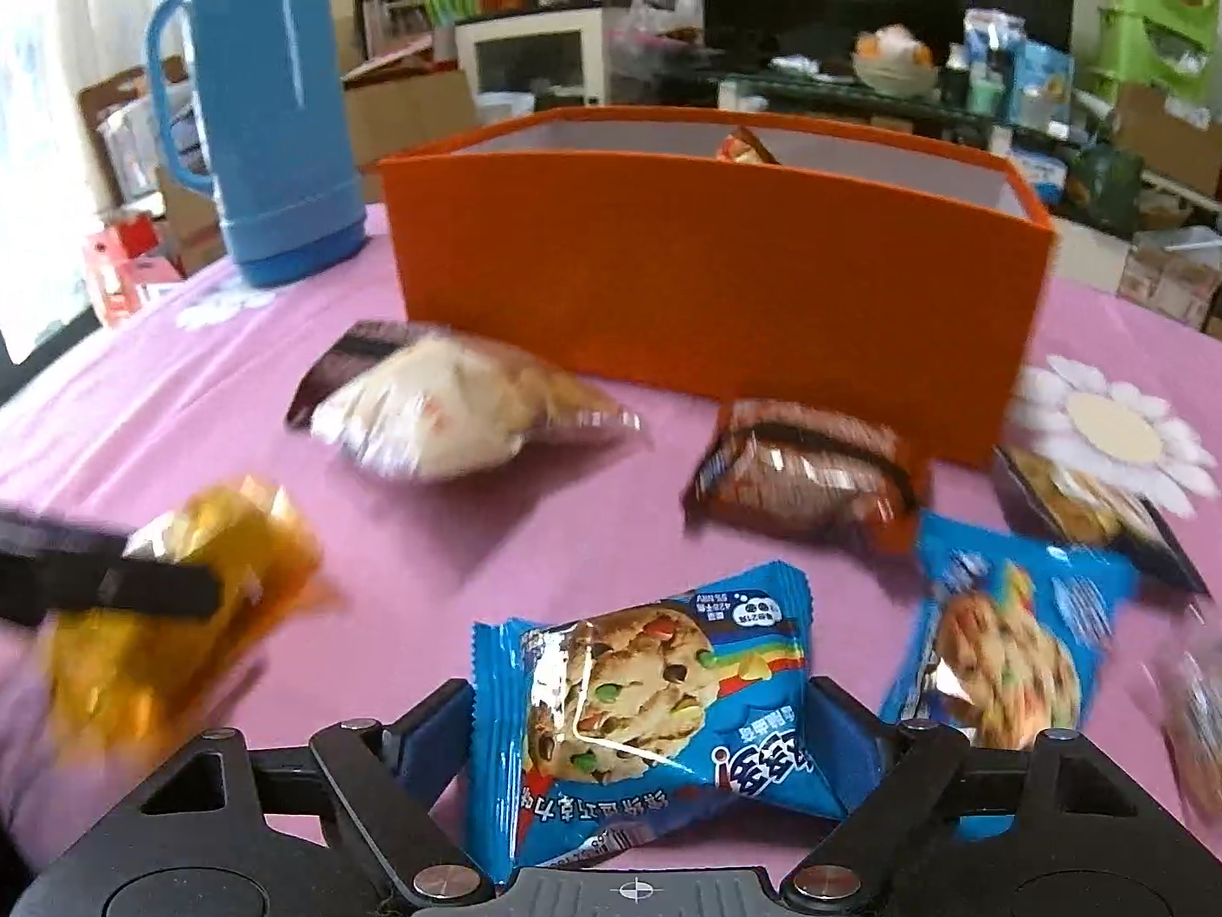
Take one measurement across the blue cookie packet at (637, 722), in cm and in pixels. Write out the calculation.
Actual size ≈ 6.5 cm
Edges: (472, 754), (805, 690)
Size in pixels = sqrt((805 - 472)^2 + (754 - 690)^2) = 339 px
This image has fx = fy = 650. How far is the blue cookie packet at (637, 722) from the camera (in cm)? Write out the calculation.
Depth = focal length * actual size / size in pixels = 650 * 6.5 / 339 = 12.5 cm
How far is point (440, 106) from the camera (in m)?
1.320
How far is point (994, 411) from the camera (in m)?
0.216
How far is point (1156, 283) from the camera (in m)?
1.101
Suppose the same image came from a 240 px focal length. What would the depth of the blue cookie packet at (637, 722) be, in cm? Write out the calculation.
Depth = focal length * actual size / size in pixels = 240 * 6.5 / 339 = 4.6 cm
